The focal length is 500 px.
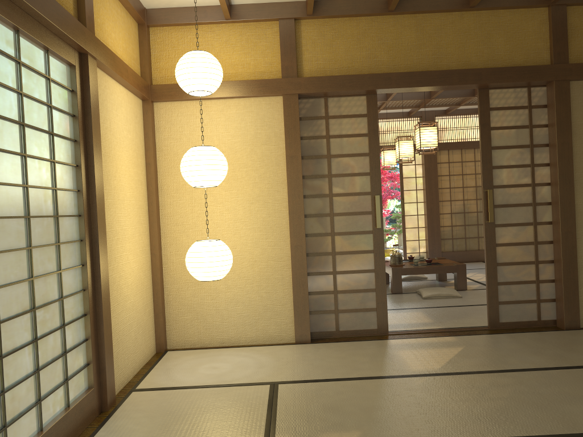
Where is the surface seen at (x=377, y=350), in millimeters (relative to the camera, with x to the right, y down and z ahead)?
(706, 1086, 4162)

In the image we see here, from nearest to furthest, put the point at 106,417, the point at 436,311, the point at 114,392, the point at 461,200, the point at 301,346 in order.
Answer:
the point at 106,417, the point at 114,392, the point at 301,346, the point at 436,311, the point at 461,200

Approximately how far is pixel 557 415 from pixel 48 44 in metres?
3.39

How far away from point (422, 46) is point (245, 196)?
6.82ft

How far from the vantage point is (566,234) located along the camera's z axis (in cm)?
451

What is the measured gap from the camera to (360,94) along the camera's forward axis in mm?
4629

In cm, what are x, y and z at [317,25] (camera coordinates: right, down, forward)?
(24, -173, 453)

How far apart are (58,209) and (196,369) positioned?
1760 mm

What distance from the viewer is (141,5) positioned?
432cm

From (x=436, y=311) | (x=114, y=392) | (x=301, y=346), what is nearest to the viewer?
(x=114, y=392)

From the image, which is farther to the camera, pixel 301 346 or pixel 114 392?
pixel 301 346

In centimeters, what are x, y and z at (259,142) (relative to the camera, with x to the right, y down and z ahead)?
(-28, -68, 454)

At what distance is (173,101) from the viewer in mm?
4534

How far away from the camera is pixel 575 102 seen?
4.54 meters

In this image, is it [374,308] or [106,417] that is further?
[374,308]

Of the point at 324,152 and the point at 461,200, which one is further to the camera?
the point at 461,200

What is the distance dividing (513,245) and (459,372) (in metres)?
1.69

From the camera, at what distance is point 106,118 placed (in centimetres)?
354

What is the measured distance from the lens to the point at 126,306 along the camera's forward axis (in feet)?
12.3

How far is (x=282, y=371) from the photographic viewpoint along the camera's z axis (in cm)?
373

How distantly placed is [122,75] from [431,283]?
5459 millimetres

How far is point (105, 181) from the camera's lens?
3.44 m

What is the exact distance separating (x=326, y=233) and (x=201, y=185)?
140 centimetres
